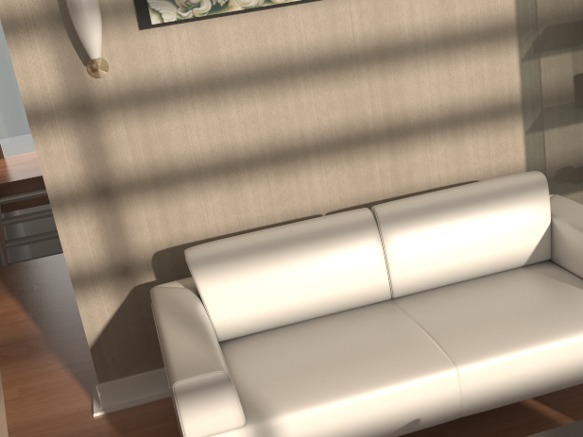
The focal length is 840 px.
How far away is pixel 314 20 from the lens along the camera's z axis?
338 cm

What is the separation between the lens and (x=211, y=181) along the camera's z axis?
3446 millimetres

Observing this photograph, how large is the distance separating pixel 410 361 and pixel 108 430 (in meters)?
1.38

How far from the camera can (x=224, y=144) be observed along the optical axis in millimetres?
3422

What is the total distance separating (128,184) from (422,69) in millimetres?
1307

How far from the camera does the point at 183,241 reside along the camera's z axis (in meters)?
3.48

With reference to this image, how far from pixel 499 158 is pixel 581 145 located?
0.41 metres

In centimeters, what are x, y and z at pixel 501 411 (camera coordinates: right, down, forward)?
(78, 71, 304)

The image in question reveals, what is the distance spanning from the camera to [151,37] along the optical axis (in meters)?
3.26

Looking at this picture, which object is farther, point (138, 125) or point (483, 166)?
point (483, 166)

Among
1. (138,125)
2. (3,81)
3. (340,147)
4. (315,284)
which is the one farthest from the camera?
(3,81)

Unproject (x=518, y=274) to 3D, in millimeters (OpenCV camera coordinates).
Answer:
(889, 218, 3238)

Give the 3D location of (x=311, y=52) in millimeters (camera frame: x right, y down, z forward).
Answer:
(82, -668, 3409)

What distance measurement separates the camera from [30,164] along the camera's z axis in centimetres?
928

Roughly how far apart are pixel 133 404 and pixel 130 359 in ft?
0.64

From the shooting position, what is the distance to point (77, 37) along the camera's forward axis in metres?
3.20

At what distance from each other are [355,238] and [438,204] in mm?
360

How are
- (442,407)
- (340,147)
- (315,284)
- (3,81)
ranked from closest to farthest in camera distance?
(442,407), (315,284), (340,147), (3,81)

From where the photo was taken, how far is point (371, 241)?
317cm

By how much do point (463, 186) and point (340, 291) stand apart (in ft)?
2.14

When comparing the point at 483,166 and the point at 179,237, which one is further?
the point at 483,166

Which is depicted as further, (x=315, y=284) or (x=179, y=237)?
(x=179, y=237)

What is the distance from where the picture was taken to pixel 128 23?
127 inches
